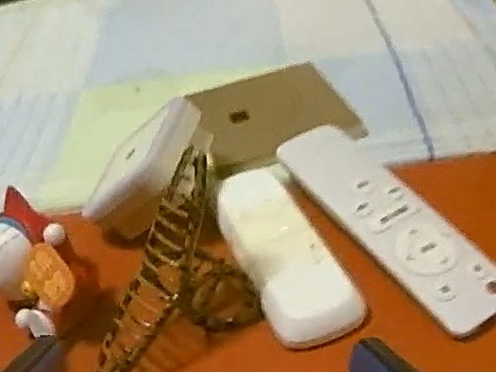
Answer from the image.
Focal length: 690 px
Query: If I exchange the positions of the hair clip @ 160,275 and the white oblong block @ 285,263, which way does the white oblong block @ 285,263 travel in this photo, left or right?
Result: Left.
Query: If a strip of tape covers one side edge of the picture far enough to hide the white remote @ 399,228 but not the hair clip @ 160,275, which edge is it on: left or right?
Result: Right.
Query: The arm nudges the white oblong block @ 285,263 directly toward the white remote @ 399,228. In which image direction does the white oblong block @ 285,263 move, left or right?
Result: Right.
